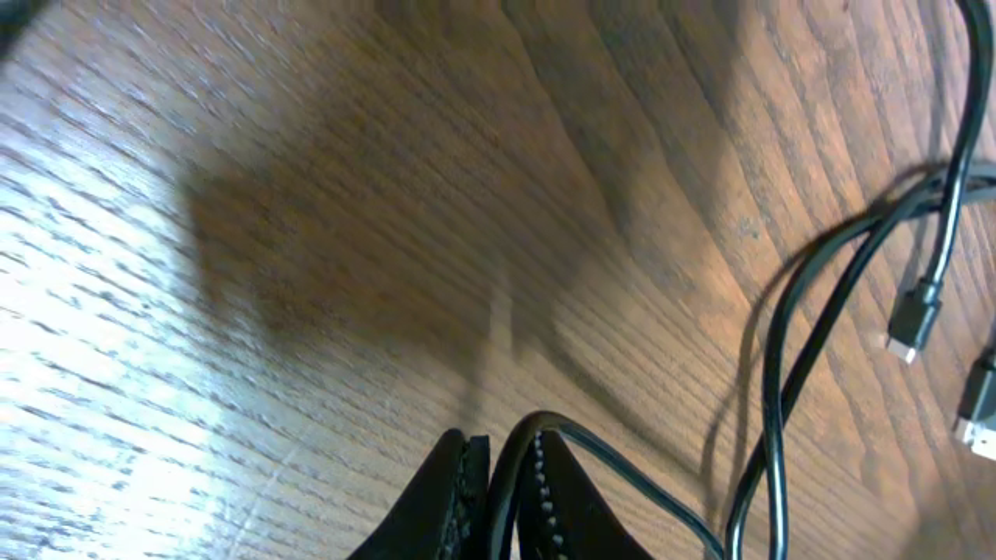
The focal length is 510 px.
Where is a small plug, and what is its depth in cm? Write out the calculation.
Location: (914, 316)
Opposite edges: (896, 355), (932, 283)
Size in the image = sqrt((932 - 896)^2 + (355 - 283)^2) = 80 px
True size: about 2.9 cm
Depth = focal length * true size / size in the image = 510 * 2.9 / 80 = 18.5 cm
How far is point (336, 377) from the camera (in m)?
0.102
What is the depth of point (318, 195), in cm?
8.9
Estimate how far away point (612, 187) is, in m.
0.113
